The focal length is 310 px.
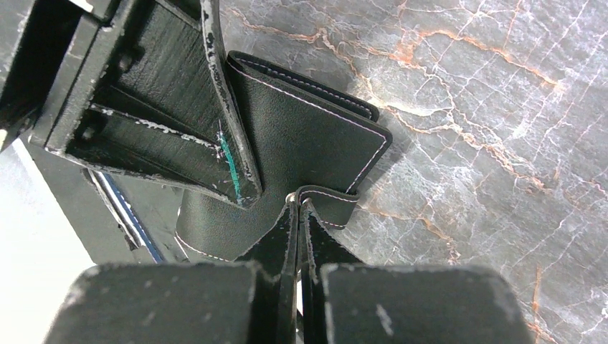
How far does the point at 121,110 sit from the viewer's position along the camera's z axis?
4.06 inches

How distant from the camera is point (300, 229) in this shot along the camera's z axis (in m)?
0.108

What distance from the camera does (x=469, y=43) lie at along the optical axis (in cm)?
14.6

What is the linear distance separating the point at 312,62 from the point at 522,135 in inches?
4.31

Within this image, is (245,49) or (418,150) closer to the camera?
(418,150)

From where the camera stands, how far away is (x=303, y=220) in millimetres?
118

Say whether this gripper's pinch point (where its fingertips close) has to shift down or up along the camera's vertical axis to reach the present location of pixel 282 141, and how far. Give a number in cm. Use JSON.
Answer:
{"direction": "up", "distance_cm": 3.0}

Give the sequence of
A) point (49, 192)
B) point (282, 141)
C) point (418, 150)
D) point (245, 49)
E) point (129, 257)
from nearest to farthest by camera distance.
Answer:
point (282, 141)
point (418, 150)
point (245, 49)
point (129, 257)
point (49, 192)

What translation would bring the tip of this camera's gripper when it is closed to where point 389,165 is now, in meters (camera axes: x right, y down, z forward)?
(0.047, -0.021, 0.013)

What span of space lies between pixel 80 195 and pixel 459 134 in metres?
0.260

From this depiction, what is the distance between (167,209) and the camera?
211 mm

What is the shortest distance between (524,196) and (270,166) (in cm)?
11.9

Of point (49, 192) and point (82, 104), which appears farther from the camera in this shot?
point (49, 192)

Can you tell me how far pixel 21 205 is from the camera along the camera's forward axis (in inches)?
10.18

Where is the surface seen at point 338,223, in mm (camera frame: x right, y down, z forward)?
(20, 27, 167)

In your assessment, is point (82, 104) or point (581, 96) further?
point (581, 96)

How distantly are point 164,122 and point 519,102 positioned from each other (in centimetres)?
15.4

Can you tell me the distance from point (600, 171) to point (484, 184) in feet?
0.146

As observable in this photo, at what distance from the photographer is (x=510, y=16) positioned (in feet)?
0.460

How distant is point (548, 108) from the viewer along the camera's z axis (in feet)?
0.452

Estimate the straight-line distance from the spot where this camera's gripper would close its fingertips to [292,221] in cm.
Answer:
3.4

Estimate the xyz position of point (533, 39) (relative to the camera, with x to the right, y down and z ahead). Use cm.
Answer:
(10.4, -6.0, 13.8)

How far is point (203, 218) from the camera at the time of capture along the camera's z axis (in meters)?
0.157

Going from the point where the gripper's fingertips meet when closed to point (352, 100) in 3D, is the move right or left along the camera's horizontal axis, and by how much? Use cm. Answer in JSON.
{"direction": "right", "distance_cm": 2.5}

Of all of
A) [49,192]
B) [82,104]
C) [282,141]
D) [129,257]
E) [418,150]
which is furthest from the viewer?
[49,192]

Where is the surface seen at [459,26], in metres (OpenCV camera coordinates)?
(0.075, -0.070, 0.147)

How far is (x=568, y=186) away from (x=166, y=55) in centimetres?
17.4
